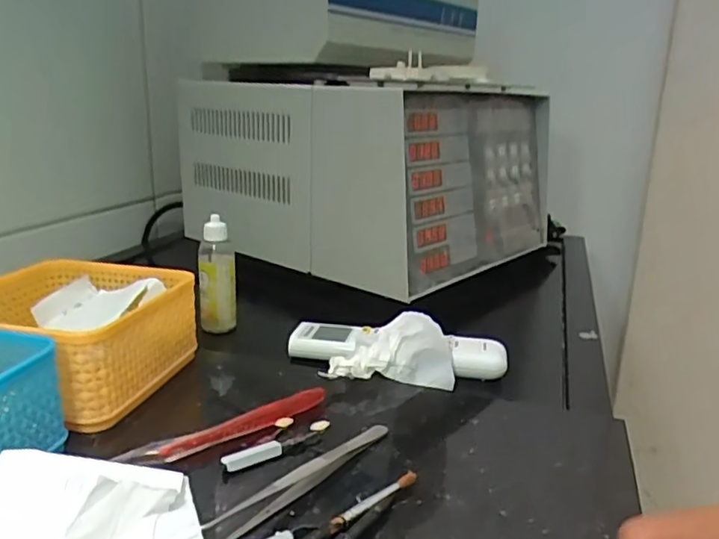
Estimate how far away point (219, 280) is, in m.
0.538
